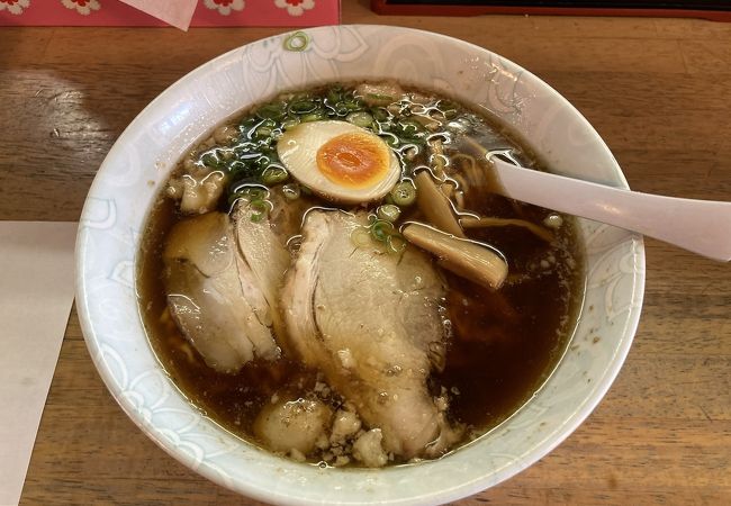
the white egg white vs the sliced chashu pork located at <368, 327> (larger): The sliced chashu pork.
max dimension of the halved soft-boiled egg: 5.4 centimetres.
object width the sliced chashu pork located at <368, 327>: 6.0 centimetres.
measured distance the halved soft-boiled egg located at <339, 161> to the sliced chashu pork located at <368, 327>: 8.0 centimetres.
